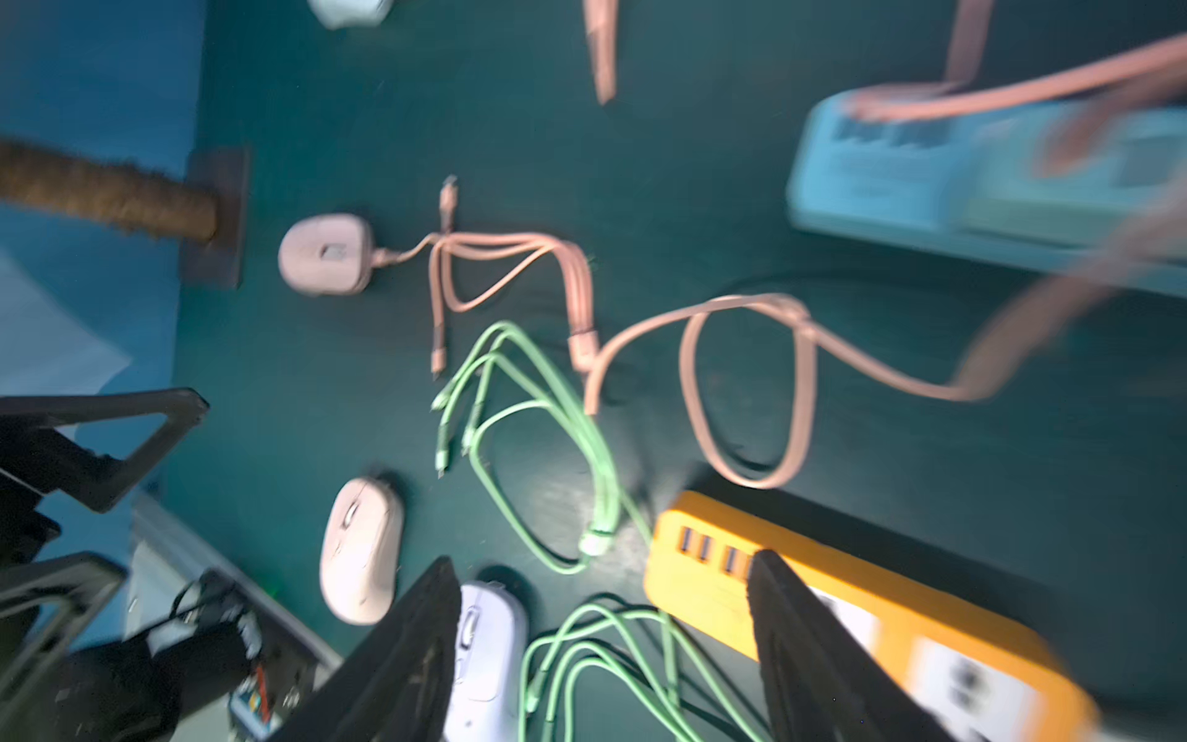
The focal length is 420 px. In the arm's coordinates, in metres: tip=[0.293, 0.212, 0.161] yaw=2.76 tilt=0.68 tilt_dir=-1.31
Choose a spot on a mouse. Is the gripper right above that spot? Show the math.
Mouse: at (360, 547)
Where the gripper would land: (715, 464)
Offset right in the image: about -0.261 m
Offset up in the image: about -0.079 m
Image right, in the arm's axes = (cos(yaw), sin(yaw)) = (cos(2.76), sin(2.76)) = (-0.928, 0.372)
Image up, in the arm's axes = (-sin(yaw), cos(yaw)) = (-0.372, -0.928)
Move = offset right * image right + offset up * image up = -0.261 * (-0.928, 0.372) + (-0.079) * (-0.372, -0.928) = (0.272, -0.024) m
Target = tip + move = (0.293, 0.212) + (0.272, -0.024) = (0.565, 0.188) m
Distance to move = sqrt(0.272^2 + (-0.024)^2) = 0.273 m
Lined up (within 0.02 m)? 0.273 >= 0.02, so no
